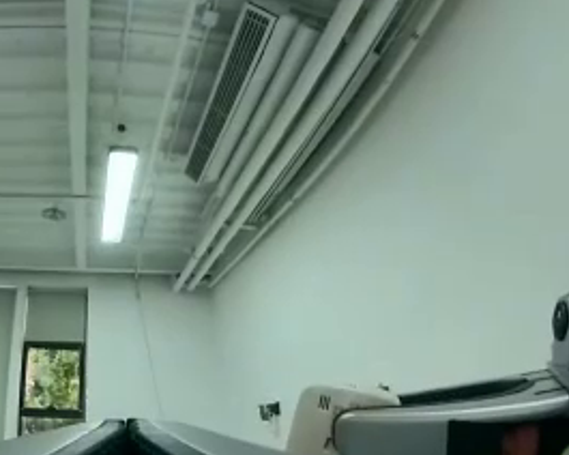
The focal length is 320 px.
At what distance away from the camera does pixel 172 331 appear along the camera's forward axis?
405.0 centimetres

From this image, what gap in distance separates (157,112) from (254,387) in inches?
116.92

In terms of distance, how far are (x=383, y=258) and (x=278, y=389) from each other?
169.4 centimetres

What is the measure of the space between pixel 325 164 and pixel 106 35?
184.6cm

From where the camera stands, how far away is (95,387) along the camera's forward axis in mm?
3151

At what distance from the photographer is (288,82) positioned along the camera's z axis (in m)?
2.108

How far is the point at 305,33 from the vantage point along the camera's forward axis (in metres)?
1.924

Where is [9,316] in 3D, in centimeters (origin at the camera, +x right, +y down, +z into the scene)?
(-334.2, 111.8, 294.8)

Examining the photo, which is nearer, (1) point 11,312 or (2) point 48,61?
(2) point 48,61

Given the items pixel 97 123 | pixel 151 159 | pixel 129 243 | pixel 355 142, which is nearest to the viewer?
pixel 97 123

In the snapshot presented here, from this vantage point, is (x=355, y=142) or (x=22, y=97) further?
(x=355, y=142)

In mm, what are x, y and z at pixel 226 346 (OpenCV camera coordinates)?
(-669, 1536, 4056)

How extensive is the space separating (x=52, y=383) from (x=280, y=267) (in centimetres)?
309.6

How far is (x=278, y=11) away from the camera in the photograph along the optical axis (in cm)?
187.3

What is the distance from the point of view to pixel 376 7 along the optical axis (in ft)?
6.097

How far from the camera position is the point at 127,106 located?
1.978m

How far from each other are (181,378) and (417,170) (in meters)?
3.477

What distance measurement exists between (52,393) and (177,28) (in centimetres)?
405.9

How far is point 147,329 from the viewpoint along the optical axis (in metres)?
3.863

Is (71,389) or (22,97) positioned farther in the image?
(71,389)

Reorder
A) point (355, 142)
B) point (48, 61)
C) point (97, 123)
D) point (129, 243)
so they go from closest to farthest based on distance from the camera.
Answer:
point (48, 61)
point (97, 123)
point (355, 142)
point (129, 243)

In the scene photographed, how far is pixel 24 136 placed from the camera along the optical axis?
1785mm

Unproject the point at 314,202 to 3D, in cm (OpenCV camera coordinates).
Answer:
(26.4, -21.5, 305.5)
